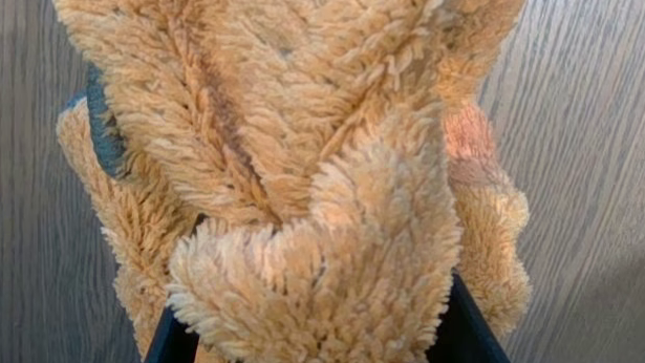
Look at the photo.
<question>The spot at pixel <88, 243> — depth? Roughly is fine.</question>
<answer>45 centimetres</answer>
<question>How far into the scene is the spot at pixel <618, 215>, counting from the camera? Roughly is fine.</question>
<answer>49 centimetres</answer>
<question>Tell me the distance from the camera to the spot at pixel <78, 320>. Roughly is fine.</question>
<answer>47 centimetres</answer>
